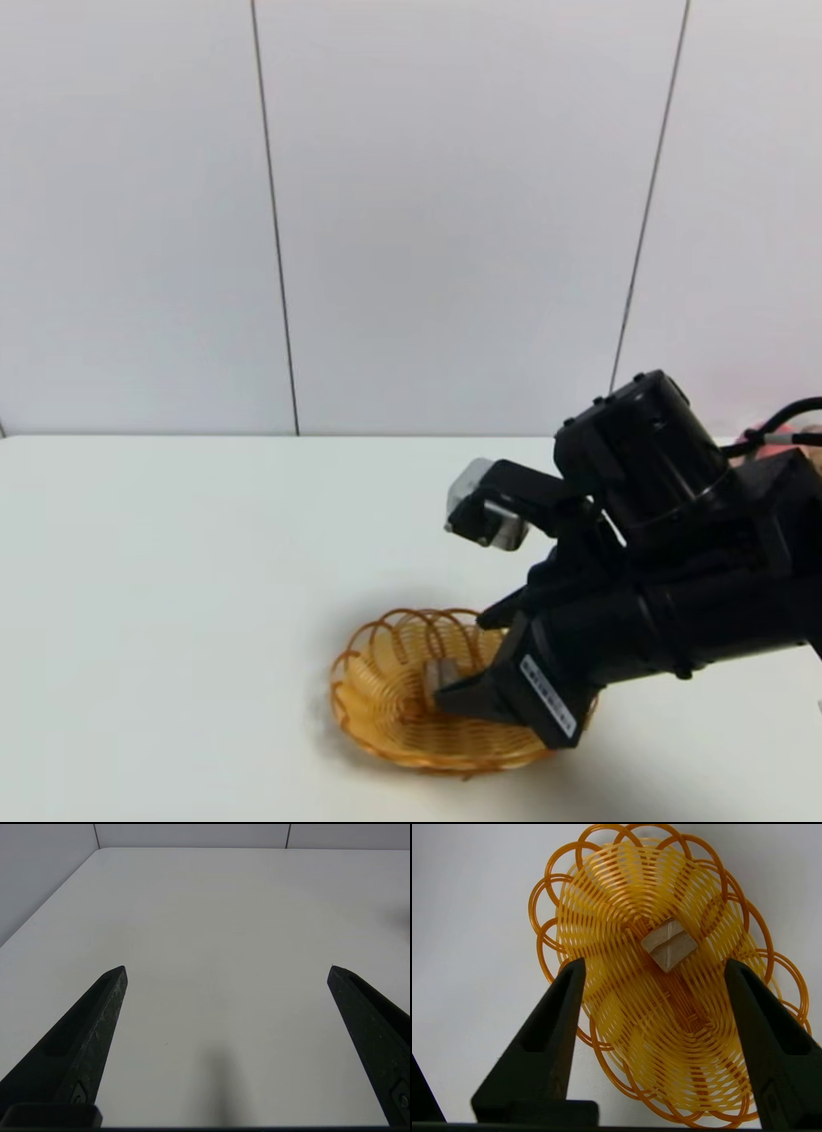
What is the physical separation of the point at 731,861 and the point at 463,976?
0.231m

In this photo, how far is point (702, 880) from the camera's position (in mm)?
173

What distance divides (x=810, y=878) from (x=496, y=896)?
246mm

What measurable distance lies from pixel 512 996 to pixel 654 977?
11.2 centimetres

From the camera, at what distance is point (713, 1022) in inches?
6.94

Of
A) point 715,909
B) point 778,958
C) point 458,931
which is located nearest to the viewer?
point 715,909

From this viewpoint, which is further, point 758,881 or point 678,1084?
point 758,881

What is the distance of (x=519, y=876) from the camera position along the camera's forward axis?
22.5 cm

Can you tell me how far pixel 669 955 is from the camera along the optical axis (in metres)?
0.177

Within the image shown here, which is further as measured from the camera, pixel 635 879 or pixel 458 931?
pixel 458 931

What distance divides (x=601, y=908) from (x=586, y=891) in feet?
0.048

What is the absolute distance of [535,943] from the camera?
21.8 cm

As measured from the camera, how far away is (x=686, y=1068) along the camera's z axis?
18.1 cm

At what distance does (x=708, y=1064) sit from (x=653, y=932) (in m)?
0.094

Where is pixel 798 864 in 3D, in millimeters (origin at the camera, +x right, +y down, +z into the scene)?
(142, -88, 209)

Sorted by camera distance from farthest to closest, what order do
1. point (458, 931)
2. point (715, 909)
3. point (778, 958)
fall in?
point (458, 931) > point (778, 958) > point (715, 909)

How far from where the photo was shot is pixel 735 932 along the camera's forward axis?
171mm

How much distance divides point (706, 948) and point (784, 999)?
2.94 inches

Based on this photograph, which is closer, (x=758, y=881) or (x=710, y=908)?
(x=710, y=908)

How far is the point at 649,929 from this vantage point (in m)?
0.190

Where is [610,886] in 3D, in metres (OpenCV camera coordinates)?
(-0.004, -0.061, 0.187)

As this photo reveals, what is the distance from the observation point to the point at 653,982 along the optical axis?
188mm

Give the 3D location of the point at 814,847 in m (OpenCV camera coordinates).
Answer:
(0.154, -0.102, 0.208)
